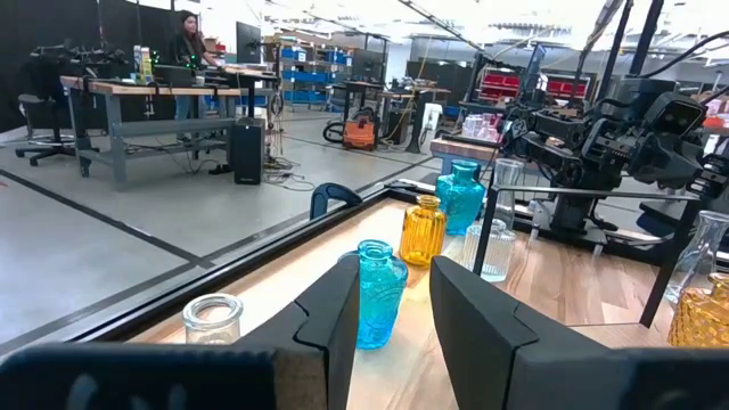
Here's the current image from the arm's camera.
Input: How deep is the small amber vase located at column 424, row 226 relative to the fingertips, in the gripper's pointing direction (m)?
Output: 0.381 m in the pointing direction.
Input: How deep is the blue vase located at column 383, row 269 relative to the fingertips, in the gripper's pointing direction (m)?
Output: 0.203 m in the pointing direction.
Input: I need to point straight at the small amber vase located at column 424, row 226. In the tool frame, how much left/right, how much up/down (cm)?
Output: The gripper should go 6.9 cm right and 14.5 cm down.
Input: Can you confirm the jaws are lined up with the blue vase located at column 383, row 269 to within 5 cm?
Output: Nope.
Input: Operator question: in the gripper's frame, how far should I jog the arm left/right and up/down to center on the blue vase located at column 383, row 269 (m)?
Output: To center the blue vase located at column 383, row 269 on the tool axis, the gripper moves 0.004 m right and 0.113 m down.
